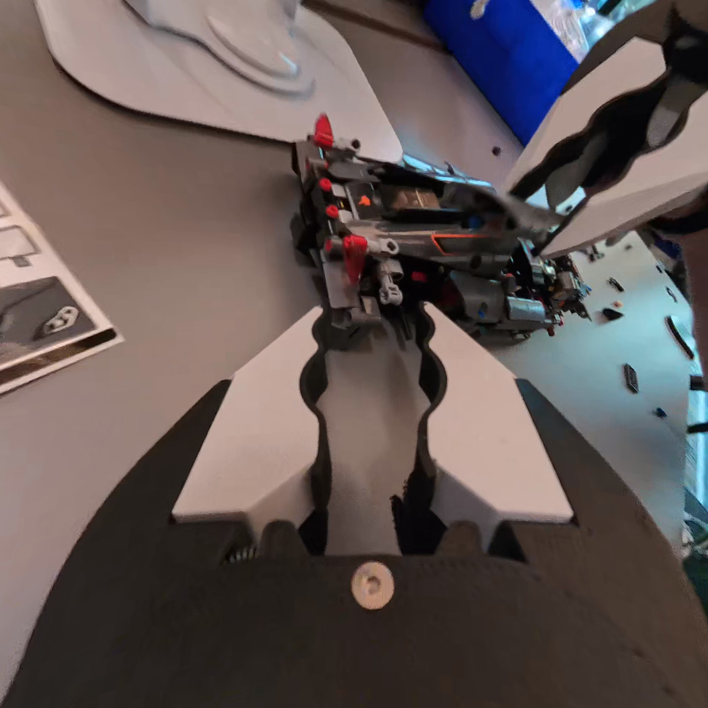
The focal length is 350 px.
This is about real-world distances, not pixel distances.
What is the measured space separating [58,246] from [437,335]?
143mm

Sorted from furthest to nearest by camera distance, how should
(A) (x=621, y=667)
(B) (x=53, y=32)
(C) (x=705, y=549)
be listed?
(C) (x=705, y=549) > (B) (x=53, y=32) > (A) (x=621, y=667)

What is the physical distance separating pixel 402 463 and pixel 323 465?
111 mm

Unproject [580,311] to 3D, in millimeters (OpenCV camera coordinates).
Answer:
(196, -38, 289)

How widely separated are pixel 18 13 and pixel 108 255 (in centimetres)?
13.1

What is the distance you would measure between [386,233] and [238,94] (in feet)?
0.481

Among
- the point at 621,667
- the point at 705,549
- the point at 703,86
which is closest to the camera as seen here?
the point at 621,667

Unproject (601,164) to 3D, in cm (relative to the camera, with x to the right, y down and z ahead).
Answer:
(13.3, -10.2, 17.5)

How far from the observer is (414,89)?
1.196ft

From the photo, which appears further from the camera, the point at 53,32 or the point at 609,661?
the point at 53,32

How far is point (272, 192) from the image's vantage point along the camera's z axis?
0.662ft

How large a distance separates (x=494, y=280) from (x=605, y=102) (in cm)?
9.1

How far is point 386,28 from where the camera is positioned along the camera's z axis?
395 mm

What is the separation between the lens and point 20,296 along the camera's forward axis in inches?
4.88

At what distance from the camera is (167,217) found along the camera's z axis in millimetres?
163

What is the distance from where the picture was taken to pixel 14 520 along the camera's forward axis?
0.104 metres

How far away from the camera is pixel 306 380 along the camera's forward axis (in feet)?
0.316

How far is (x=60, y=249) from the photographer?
0.445 ft

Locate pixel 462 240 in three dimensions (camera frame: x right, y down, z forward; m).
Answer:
(0.057, -0.059, 0.175)

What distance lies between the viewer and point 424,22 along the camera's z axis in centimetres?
47.9

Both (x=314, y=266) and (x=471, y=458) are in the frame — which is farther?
(x=314, y=266)

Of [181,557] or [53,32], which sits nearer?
[181,557]

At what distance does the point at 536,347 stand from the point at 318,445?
266mm
